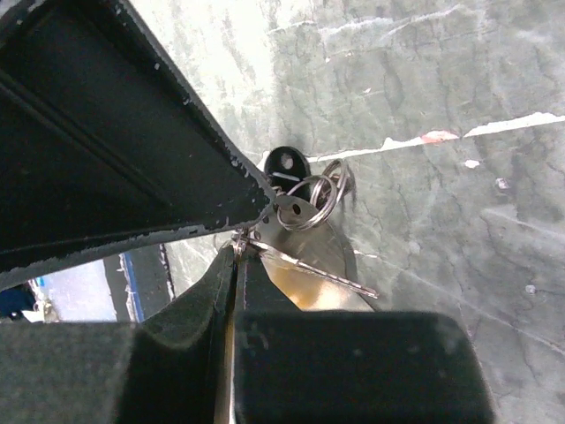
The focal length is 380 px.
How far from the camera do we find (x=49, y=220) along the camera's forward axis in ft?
0.267

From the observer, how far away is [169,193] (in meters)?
0.097

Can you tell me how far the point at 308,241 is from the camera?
0.143 meters

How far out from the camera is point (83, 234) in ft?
0.285

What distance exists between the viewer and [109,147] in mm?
84

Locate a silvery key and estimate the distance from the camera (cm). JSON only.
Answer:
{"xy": [312, 268], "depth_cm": 14.5}

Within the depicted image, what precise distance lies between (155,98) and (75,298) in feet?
1.460

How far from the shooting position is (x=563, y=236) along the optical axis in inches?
3.85

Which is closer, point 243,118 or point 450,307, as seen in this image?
point 450,307

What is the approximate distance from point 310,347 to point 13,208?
7.4 cm

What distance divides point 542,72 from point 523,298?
5.8 cm

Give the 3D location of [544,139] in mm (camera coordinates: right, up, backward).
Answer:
(63, 18, -96)

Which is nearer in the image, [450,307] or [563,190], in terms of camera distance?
[563,190]

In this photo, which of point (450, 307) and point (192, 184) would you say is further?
point (450, 307)

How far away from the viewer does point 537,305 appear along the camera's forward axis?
10.5 centimetres

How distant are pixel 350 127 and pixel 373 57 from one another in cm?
2.3

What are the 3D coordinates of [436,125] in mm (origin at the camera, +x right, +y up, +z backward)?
(44, 25, -113)

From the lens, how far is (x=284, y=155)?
6.02 inches
